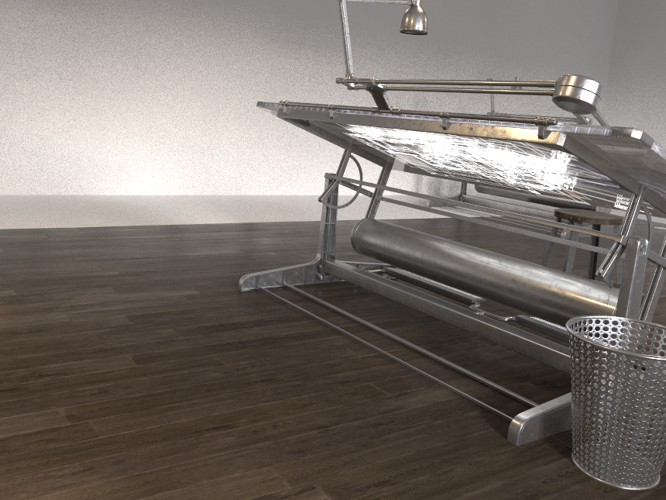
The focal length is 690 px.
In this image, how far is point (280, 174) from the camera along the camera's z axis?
716 centimetres

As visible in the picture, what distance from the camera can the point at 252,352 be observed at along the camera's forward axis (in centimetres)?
253

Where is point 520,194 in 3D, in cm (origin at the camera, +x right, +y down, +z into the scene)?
(190, -57, 690)

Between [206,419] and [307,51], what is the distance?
5.66 meters

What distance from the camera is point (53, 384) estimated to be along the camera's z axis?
2124mm

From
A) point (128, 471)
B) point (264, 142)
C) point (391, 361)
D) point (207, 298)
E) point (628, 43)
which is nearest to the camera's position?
point (128, 471)

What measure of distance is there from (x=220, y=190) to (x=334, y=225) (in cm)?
346

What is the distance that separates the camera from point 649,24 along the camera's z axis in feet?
30.6

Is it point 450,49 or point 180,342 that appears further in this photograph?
point 450,49

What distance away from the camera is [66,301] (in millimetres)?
2958

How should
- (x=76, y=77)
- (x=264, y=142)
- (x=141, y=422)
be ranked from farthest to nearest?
(x=264, y=142), (x=76, y=77), (x=141, y=422)

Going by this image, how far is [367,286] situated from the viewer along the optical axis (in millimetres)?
3257

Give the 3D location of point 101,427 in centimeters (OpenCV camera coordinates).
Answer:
(-63, 48, 188)

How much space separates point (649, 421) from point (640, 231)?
547 centimetres

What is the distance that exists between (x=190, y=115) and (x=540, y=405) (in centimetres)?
515

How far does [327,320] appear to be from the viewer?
2.98 metres

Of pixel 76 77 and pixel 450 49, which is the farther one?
pixel 450 49

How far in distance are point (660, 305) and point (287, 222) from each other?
111 inches

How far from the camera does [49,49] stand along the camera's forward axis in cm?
567

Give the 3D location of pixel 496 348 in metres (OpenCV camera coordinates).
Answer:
(0.67, 0.40, 2.80)

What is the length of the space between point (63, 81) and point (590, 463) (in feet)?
17.4

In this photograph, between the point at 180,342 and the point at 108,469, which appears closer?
the point at 108,469

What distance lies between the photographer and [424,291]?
363 cm
